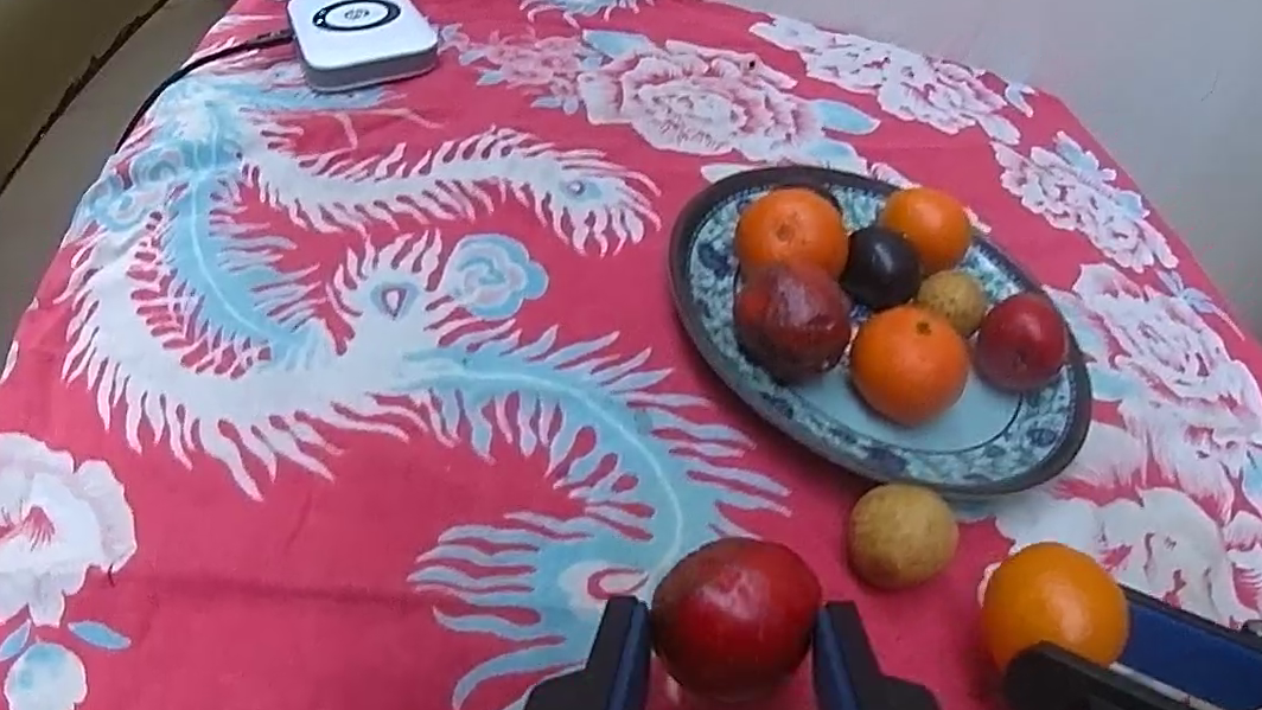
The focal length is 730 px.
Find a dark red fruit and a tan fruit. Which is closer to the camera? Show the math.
Dark red fruit: pixel (731, 620), depth: about 11.4 cm
Tan fruit: pixel (903, 535), depth: about 16.3 cm
Compare the depths: 11.4 < 16.3
Closer: dark red fruit
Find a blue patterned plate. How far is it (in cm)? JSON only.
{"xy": [994, 443], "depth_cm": 21.1}
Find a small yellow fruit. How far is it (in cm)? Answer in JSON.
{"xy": [948, 294], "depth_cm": 22.3}
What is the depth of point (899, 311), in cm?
19.8
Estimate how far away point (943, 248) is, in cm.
24.1
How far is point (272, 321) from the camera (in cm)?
17.5
